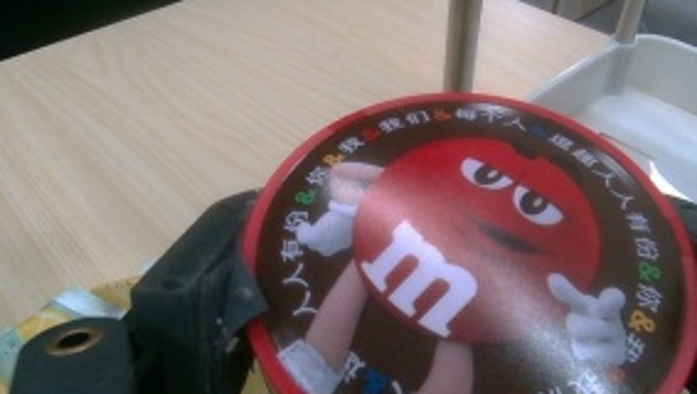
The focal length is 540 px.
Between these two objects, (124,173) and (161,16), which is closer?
(124,173)

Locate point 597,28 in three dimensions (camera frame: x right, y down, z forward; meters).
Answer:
(0.870, -0.591, 1.782)

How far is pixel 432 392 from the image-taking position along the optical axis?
0.065m

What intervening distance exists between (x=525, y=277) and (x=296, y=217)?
0.114 feet

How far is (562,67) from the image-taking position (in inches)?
17.27

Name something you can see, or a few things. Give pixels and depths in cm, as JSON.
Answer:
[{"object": "round red tin", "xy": [466, 291], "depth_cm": 7.3}]

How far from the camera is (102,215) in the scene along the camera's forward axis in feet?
1.109

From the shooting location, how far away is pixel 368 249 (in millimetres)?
78

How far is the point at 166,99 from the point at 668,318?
1.339 ft

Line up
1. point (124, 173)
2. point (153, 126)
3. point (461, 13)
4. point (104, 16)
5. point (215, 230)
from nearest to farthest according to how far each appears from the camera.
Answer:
point (215, 230), point (461, 13), point (124, 173), point (153, 126), point (104, 16)

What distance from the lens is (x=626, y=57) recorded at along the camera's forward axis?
0.327 m

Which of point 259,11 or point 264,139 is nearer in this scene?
point 264,139

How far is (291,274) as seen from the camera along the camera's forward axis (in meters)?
0.077

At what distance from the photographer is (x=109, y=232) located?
32.7 centimetres

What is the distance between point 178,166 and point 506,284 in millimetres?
324

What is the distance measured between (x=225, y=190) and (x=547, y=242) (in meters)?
0.291

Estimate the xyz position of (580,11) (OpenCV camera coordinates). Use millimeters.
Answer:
(815, -656, 1797)

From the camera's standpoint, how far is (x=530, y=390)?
2.53 inches
